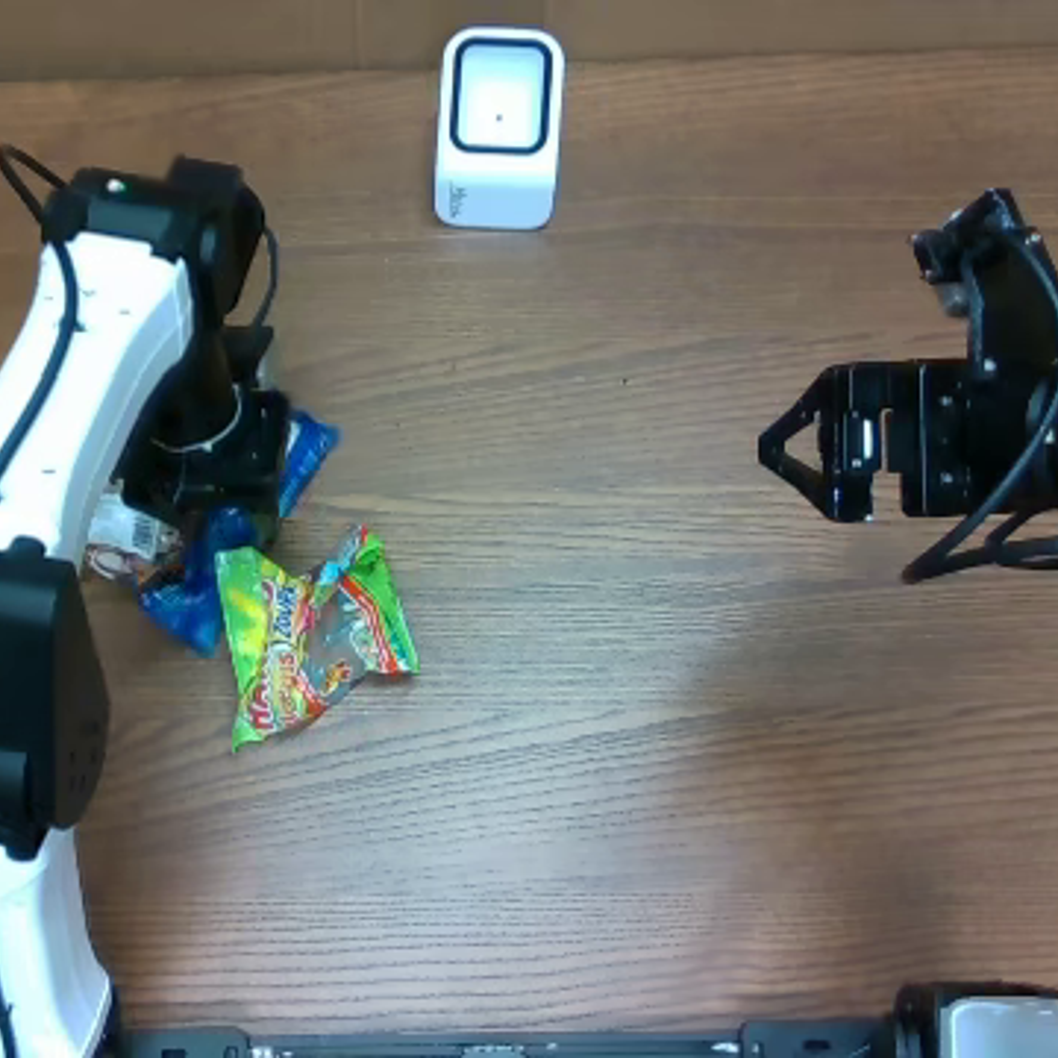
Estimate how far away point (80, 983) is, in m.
0.667
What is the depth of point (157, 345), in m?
0.600
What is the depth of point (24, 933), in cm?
58.7
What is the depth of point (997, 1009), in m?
0.643
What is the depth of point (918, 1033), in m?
0.693
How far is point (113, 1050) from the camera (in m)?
0.704
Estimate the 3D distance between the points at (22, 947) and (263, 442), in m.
0.305
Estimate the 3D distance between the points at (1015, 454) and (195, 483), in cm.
42.0
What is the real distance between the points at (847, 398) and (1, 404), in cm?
34.9
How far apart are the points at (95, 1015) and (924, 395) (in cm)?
49.3
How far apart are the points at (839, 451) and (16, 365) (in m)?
0.345
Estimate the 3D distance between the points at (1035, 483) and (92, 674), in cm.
38.4
